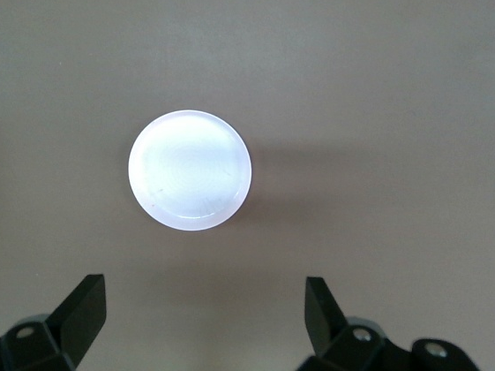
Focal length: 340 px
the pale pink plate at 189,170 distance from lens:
529 millimetres
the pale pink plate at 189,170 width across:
186 millimetres
